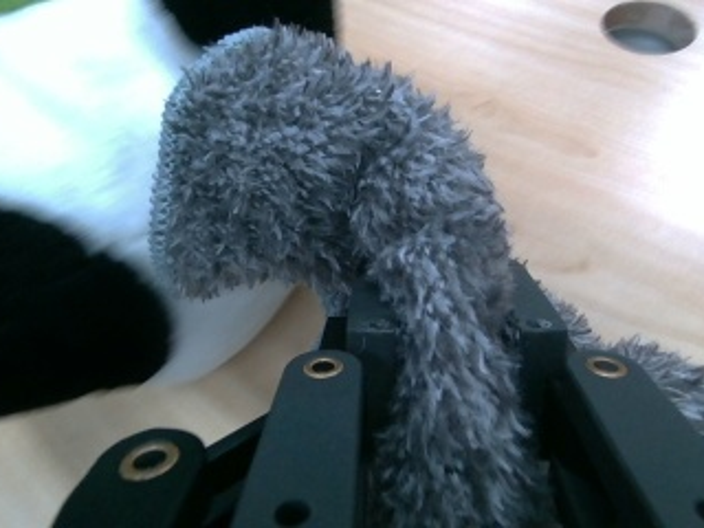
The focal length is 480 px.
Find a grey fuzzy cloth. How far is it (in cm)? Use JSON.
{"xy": [372, 221], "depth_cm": 8.7}
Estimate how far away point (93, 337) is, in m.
0.114
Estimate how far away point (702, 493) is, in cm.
4.9
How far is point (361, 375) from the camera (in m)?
0.070
